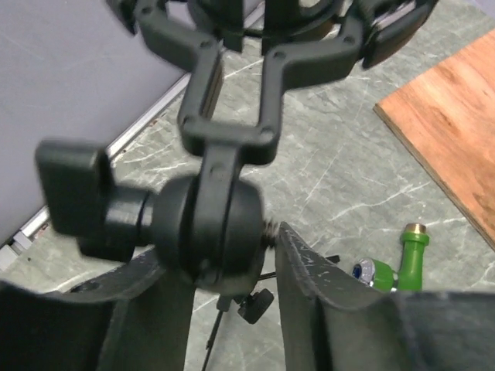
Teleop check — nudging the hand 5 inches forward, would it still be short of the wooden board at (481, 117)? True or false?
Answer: True.
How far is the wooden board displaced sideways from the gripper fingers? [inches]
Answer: right: 11.2
